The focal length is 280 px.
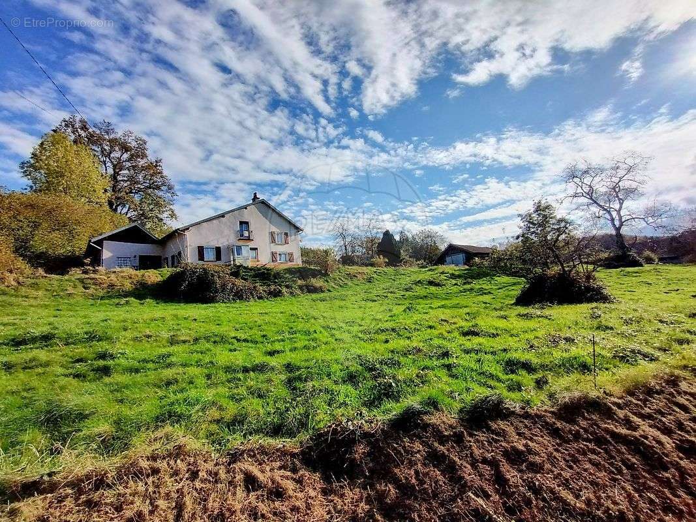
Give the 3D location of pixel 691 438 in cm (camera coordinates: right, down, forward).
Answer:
(395, 205, 322)

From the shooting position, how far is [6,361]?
585 centimetres

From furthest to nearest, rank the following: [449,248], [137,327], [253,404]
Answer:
[449,248] → [137,327] → [253,404]

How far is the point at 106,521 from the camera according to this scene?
237 centimetres

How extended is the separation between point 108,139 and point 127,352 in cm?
3438

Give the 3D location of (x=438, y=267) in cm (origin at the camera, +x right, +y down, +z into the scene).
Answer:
(929, 64, 2888)

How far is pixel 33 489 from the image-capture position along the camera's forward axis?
2623mm

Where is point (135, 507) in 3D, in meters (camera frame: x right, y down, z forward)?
(-1.89, 2.20, 2.49)

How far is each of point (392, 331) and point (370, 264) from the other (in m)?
26.5

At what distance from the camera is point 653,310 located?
9312mm

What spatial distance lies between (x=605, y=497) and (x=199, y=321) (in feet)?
35.3

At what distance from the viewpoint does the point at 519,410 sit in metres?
3.75

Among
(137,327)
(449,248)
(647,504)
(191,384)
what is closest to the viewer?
(647,504)

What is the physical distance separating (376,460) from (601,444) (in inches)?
100

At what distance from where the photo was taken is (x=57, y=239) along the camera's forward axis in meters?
20.7

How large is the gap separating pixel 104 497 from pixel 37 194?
90.9ft

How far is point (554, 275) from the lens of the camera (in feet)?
44.5

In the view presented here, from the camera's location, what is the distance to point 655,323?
300 inches

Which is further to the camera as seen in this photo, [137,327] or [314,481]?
[137,327]

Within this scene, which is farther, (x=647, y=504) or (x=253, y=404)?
(x=253, y=404)

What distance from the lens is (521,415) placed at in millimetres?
3635

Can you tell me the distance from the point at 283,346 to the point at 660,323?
10148 mm
